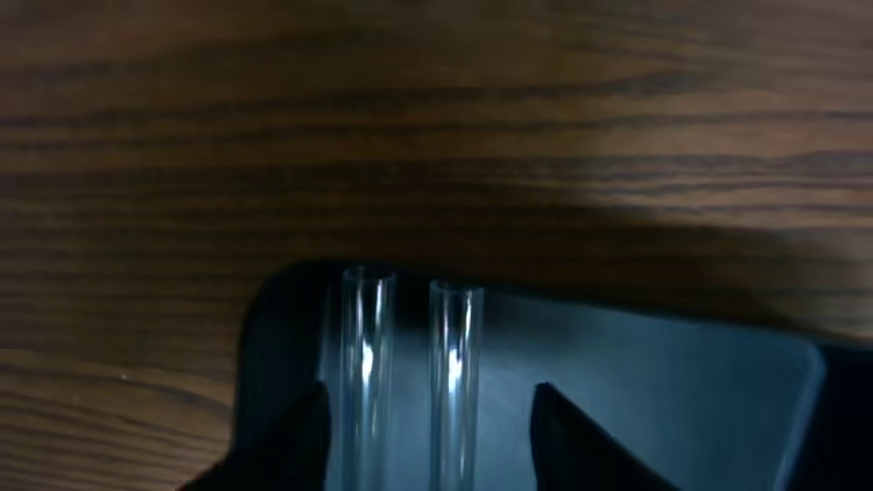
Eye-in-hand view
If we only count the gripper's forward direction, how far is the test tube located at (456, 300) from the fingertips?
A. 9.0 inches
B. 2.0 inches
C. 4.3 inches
B
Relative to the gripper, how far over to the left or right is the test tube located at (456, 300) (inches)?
0.3 inches to the right
